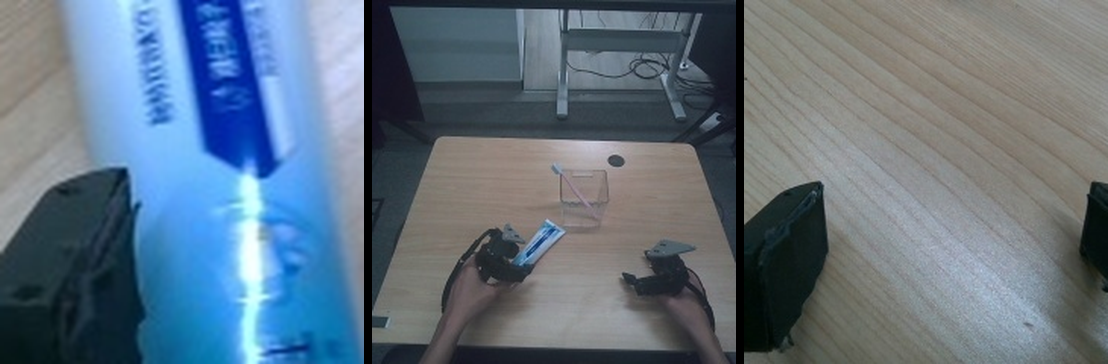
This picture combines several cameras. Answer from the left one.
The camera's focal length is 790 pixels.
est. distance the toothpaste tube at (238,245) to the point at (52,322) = 44 mm
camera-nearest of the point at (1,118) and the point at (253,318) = the point at (253,318)
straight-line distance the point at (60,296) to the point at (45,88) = 88 mm
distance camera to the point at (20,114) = 158 mm
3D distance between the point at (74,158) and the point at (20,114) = 14 mm
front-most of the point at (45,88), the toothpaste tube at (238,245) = the toothpaste tube at (238,245)
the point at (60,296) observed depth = 78 mm
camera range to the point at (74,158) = 154 mm
